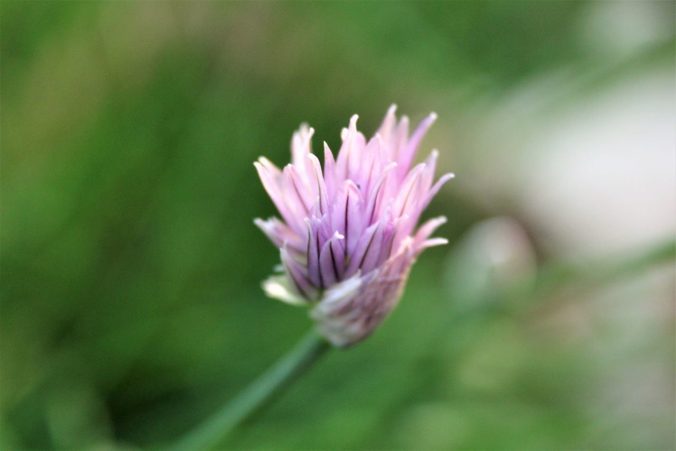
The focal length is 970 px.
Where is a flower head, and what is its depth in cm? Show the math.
Location: (350, 224)
Opposite edges: (322, 332), (393, 105)
Apparent span = √((393 − 322)² + (332 − 105)²) = 238 px
Real span ≈ 2.7 cm
Distance from the camera = focal length × real span ÷ apparent span = 970 × 2.7 ÷ 238 = 11.0 cm
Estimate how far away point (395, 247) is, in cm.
10.9
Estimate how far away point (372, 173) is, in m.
0.107
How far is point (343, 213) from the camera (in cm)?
10.6
